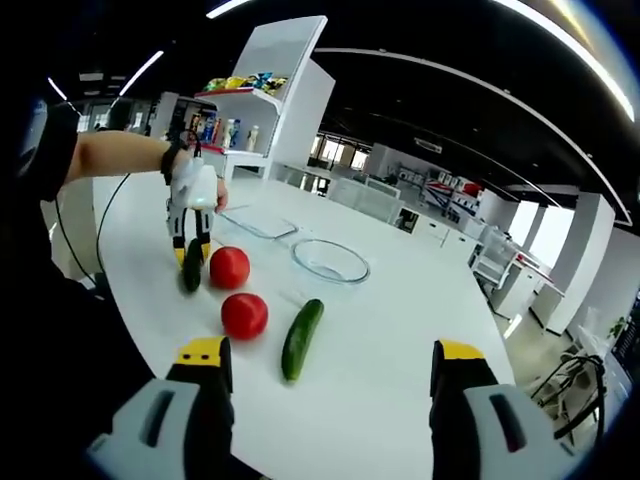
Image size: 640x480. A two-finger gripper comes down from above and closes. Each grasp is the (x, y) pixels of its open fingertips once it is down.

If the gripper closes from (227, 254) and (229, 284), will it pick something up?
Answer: Yes

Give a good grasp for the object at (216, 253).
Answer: [[206, 265], [252, 268]]

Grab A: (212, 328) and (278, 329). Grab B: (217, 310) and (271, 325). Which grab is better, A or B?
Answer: B

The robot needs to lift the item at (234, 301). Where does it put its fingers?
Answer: [[212, 316], [275, 318]]

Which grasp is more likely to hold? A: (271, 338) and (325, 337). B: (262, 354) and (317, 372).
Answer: A

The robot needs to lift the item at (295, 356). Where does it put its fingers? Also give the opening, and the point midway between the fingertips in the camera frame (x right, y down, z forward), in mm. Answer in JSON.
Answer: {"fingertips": [[282, 330], [317, 344]], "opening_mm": 56, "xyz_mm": [-49, 141, 282]}

